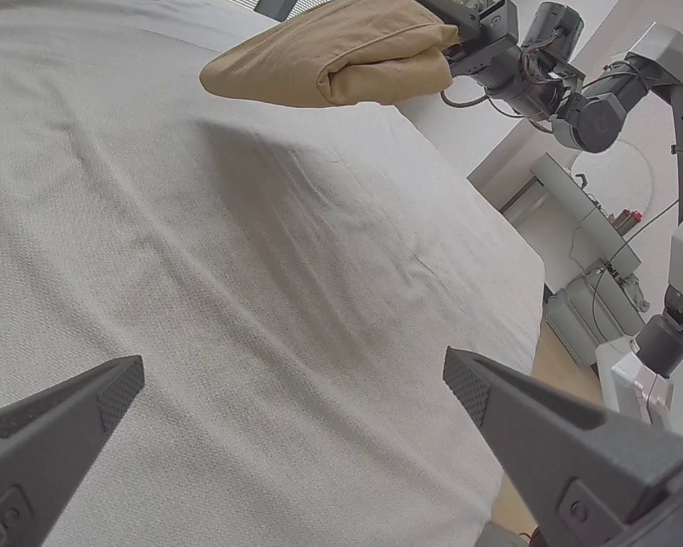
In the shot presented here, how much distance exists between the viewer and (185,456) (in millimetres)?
155

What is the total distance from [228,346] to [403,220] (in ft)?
1.236

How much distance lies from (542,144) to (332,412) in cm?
255.0

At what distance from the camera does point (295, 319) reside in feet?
0.877

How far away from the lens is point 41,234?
152 mm

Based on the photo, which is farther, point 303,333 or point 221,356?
point 303,333

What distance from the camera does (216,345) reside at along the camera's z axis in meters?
0.207

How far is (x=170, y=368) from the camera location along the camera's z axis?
176 mm

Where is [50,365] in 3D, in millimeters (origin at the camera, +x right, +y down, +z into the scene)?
(-147, 58, 128)

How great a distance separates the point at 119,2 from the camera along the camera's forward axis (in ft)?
1.166

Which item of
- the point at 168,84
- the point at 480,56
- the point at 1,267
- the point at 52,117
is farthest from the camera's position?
the point at 168,84

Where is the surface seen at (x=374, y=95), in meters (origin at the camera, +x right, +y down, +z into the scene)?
(0.027, -0.126, 0.209)

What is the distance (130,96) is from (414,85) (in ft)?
0.979

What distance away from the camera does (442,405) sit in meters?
0.319

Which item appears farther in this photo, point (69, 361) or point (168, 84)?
point (168, 84)

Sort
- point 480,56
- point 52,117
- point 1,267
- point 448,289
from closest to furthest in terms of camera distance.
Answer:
point 1,267 → point 52,117 → point 480,56 → point 448,289

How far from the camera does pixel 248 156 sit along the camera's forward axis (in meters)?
0.349

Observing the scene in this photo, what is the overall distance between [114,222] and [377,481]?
0.880ft

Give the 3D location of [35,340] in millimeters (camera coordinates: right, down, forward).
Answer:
(-158, 46, 126)

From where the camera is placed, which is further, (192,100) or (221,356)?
(192,100)

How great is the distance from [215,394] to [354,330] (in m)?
0.147

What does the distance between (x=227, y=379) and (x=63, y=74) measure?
34.2 centimetres

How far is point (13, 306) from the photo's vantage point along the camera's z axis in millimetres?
124
